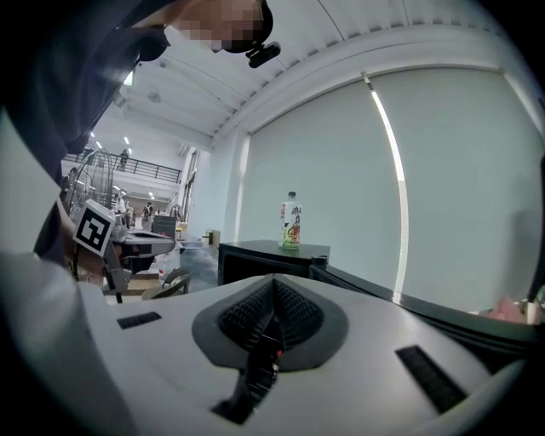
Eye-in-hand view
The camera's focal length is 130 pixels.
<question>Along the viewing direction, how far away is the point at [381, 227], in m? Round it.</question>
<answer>0.74m</answer>
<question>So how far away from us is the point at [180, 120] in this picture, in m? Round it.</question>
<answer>1.99m</answer>
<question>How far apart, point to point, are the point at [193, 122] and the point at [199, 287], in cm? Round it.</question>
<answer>307cm</answer>
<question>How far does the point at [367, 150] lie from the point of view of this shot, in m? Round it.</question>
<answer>0.84m</answer>
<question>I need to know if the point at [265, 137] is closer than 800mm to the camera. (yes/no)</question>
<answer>No</answer>
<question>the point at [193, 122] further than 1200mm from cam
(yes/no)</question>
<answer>Yes</answer>
